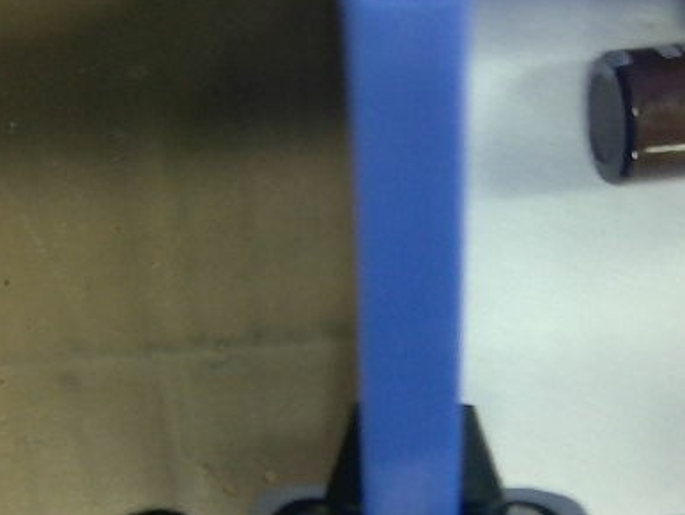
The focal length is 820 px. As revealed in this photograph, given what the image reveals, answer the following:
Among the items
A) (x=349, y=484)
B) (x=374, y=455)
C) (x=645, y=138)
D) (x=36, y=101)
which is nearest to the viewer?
(x=374, y=455)

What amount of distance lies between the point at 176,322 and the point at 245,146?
60 mm

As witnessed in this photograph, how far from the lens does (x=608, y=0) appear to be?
0.206m

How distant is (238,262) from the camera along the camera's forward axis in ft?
0.809

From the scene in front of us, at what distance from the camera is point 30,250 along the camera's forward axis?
0.241 m

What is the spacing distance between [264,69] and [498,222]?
0.270 ft

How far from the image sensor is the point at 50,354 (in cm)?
25.5

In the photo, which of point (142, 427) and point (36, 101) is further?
point (142, 427)

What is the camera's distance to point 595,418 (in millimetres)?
273

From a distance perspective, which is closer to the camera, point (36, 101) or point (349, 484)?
point (349, 484)

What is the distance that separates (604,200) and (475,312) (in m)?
0.051

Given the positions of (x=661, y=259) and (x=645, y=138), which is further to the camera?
(x=661, y=259)

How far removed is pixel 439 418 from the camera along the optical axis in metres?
0.098

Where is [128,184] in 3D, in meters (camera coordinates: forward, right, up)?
(0.235, -0.062, 0.021)

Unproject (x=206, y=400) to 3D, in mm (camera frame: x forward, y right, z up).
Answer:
(264, -43, -45)

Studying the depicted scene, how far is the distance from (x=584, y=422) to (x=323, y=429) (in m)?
0.085

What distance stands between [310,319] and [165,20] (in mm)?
99

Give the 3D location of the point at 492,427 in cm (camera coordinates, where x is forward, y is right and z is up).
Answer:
(27.2, 4.9, -5.5)

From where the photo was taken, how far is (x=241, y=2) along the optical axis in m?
0.216

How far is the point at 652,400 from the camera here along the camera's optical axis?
0.272m

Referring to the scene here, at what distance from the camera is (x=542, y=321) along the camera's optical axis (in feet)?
0.848

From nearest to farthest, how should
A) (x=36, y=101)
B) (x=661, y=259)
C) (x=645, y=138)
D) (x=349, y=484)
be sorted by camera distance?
(x=349, y=484)
(x=645, y=138)
(x=36, y=101)
(x=661, y=259)

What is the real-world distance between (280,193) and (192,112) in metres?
0.035
